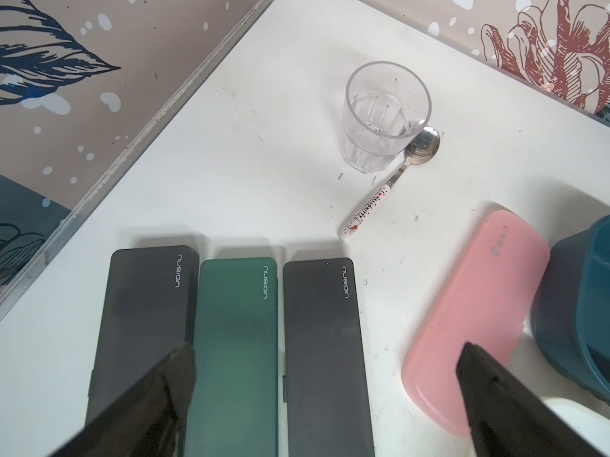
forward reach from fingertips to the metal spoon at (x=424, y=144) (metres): 0.27
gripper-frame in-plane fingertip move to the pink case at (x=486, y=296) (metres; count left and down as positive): (-0.16, +0.13)
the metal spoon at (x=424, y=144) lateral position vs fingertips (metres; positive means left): -0.12
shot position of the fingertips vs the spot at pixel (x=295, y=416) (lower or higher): higher
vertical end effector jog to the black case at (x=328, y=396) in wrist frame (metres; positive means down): +0.16
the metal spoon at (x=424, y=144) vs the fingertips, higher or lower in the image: higher
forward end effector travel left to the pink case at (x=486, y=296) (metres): 0.15
